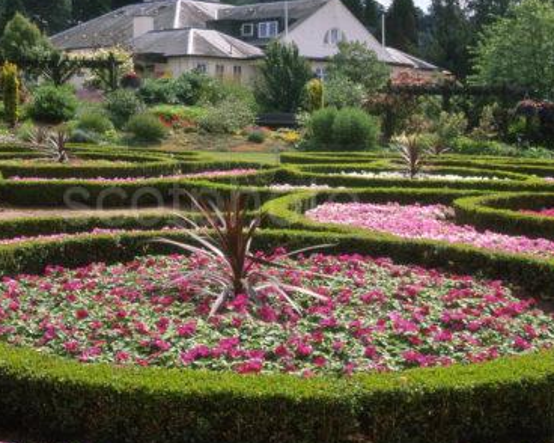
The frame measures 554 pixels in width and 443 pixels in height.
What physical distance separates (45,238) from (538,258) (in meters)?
4.15

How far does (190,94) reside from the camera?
3399 centimetres

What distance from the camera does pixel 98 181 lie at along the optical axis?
39.4 feet

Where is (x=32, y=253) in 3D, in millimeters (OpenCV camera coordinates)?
(-2051, 272, 7194)

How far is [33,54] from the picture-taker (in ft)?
124

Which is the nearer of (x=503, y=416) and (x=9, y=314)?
(x=503, y=416)

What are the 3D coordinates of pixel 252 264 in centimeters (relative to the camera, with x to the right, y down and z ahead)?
(-19, 31, 642)

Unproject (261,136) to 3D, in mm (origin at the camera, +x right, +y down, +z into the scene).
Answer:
(-486, -2548, 26124)

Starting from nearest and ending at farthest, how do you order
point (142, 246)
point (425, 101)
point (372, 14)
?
point (142, 246) → point (425, 101) → point (372, 14)

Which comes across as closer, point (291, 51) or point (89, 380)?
point (89, 380)

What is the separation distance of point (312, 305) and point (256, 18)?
4731cm

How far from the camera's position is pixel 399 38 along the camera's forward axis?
61446 millimetres

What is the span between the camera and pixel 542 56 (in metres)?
29.9

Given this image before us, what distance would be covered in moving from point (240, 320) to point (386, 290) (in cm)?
141

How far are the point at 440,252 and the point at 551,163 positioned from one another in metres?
11.1

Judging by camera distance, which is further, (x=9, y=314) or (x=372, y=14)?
(x=372, y=14)

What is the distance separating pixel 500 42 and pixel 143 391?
29.9m

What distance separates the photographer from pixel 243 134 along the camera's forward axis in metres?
26.6

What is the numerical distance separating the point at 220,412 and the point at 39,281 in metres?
3.26

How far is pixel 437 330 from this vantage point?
217 inches

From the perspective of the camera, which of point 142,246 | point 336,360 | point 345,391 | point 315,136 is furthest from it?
point 315,136

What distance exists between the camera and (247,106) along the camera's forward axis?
29.2 meters

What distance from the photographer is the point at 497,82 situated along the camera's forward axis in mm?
31619
